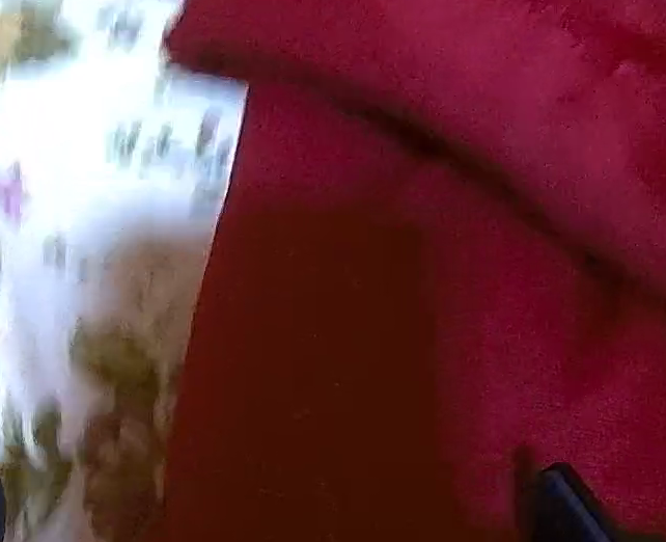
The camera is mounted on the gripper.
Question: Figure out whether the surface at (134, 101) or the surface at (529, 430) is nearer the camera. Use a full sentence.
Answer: Of the surface at (134, 101) and the surface at (529, 430), the one nearer the lens is the surface at (529, 430).

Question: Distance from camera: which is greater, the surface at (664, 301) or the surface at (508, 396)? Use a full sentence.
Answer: From the camera's viewpoint, the farther of the surface at (664, 301) and the surface at (508, 396) is the surface at (664, 301).

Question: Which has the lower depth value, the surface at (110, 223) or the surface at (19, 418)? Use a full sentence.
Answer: In the comparison between the surface at (110, 223) and the surface at (19, 418), the closer to the camera is the surface at (19, 418).

